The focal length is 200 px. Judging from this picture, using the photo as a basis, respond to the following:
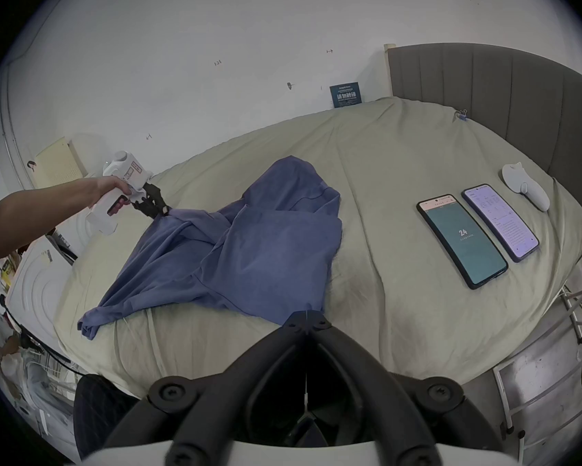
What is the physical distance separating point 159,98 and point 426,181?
141.5 cm

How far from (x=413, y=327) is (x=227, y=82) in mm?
1274

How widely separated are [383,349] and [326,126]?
67.6 cm

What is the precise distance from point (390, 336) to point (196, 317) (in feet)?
0.847

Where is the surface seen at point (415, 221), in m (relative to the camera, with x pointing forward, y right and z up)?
(0.255, 0.188, 0.017)

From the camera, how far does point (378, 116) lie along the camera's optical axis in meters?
0.574

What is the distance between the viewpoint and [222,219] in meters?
0.360

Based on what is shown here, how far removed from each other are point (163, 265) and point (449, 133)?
2.487 ft

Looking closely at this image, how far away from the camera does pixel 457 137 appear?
35.1cm

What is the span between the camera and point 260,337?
21.0 centimetres

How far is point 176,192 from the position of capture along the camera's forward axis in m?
0.629

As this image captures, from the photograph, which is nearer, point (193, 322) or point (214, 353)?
point (214, 353)

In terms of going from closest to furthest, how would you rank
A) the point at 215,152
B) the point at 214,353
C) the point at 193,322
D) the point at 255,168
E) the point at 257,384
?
the point at 257,384 → the point at 214,353 → the point at 193,322 → the point at 255,168 → the point at 215,152

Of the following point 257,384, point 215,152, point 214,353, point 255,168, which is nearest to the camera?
point 257,384

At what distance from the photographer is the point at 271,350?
0.072 metres

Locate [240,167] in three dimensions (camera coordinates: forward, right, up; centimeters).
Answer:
(57.3, -16.1, 20.2)

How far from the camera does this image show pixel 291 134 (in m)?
0.670

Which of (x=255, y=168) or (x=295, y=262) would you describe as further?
(x=255, y=168)

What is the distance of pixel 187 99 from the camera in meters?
0.882

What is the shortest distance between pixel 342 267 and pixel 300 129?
2.037 ft

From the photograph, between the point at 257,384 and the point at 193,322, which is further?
the point at 193,322

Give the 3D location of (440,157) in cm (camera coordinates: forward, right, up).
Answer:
(33.0, 33.5, 17.1)

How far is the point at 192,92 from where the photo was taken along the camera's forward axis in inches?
33.84
